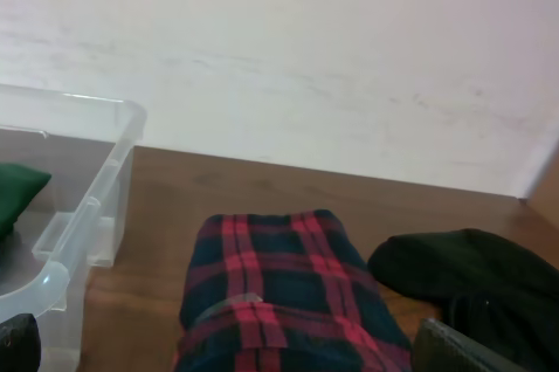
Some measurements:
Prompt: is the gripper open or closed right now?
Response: open

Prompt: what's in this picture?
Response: a plaid cloth in dark blue and red sits on a brown wooden surface between a clear plastic bin with something green in it and a bunched-up black cloth, with a pale wall behind.

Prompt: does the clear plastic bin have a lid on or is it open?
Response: it's open at the top, with no lid on.

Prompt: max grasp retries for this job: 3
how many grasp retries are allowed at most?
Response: 3 retries

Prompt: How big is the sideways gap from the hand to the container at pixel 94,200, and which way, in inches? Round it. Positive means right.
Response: -3

